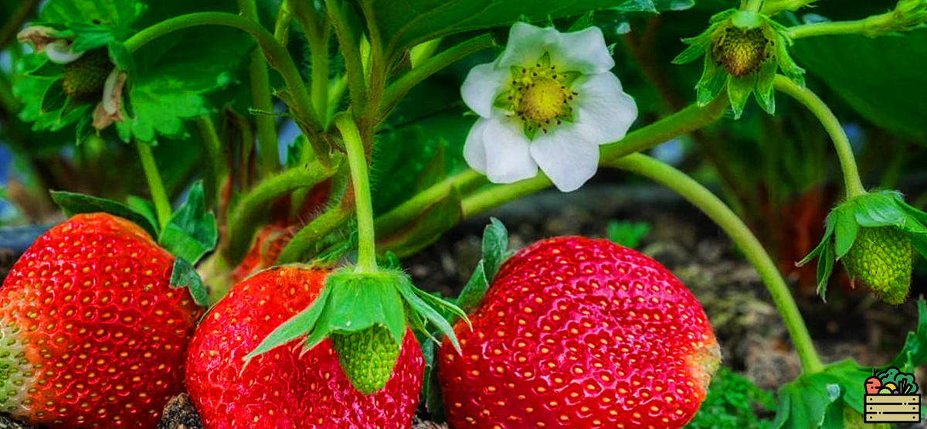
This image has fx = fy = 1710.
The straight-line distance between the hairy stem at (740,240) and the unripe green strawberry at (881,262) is 1.7in.
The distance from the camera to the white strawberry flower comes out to 10.8in.
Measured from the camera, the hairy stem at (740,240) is 12.3in away.
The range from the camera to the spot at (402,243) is 12.9in.
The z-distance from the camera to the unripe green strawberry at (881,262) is 10.7in.
